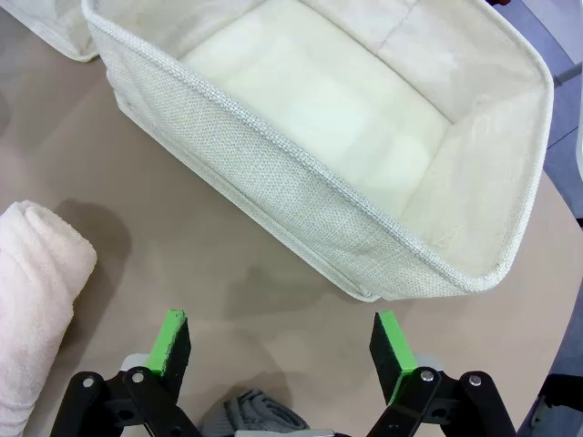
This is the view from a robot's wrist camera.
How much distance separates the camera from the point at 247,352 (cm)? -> 23.2cm
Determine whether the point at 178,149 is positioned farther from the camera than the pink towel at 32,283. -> Yes
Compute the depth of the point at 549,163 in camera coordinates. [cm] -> 116.9cm
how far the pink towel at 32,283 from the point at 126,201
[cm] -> 9.7cm
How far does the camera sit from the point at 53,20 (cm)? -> 18.1cm
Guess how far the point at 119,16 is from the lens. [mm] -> 163mm
